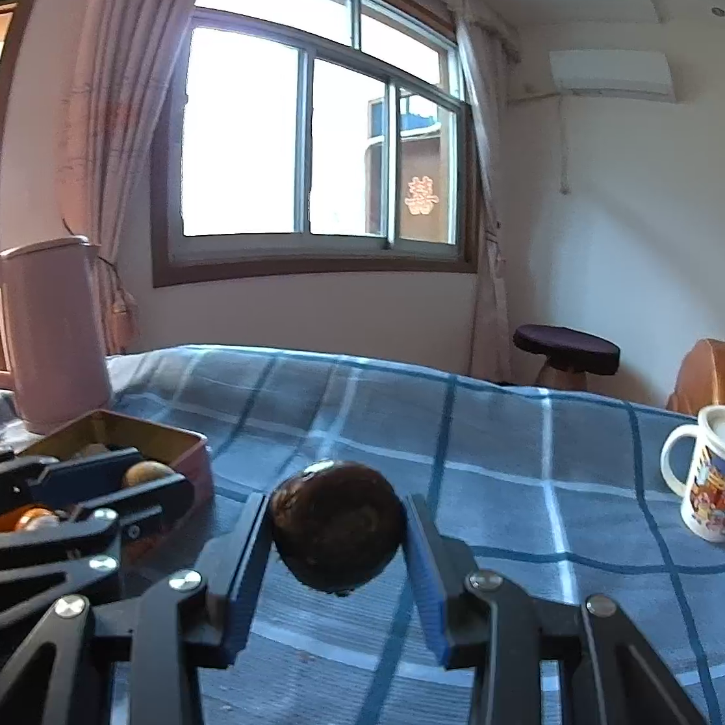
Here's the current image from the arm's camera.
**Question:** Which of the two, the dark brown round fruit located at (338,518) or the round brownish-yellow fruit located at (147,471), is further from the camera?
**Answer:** round brownish-yellow fruit

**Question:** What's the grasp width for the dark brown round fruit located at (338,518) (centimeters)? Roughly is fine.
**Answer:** 4

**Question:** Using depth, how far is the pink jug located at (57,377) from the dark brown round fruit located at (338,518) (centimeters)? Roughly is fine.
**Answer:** 44

